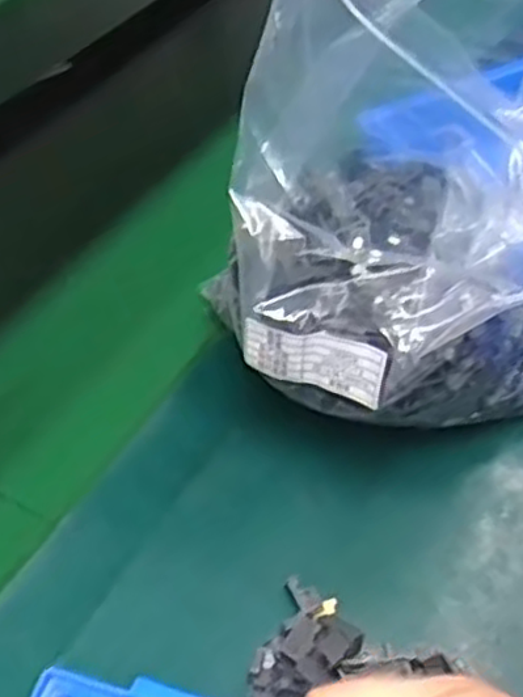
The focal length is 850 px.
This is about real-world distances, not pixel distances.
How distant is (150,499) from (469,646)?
174mm

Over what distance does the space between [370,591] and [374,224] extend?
0.19m

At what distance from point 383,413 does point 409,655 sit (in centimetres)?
11.2

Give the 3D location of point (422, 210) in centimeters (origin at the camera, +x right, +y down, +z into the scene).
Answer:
(8.8, -7.6, 46.0)

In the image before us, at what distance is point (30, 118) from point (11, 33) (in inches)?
13.85

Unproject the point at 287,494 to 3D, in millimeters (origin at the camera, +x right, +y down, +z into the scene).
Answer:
(14, 78, 458)

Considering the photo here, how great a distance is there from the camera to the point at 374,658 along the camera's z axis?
38.5cm

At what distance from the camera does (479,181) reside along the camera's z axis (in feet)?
1.45

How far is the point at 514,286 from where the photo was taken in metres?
0.41

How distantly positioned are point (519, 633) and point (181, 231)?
0.34 m

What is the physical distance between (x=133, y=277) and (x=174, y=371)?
104 mm

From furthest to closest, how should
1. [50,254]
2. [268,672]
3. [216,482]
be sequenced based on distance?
[50,254]
[216,482]
[268,672]

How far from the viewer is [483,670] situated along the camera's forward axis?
15.54 inches

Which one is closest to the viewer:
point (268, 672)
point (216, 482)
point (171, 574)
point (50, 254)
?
point (268, 672)

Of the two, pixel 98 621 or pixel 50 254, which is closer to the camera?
pixel 98 621

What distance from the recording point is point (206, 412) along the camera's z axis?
1.633 ft

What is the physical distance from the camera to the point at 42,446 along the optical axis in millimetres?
488

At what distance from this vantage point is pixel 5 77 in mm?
1044

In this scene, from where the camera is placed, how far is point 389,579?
0.42 m

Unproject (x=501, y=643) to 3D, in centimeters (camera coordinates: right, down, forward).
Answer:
(11.3, 13.8, 40.2)

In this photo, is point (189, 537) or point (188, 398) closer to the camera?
point (189, 537)

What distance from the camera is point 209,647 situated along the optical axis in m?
0.39
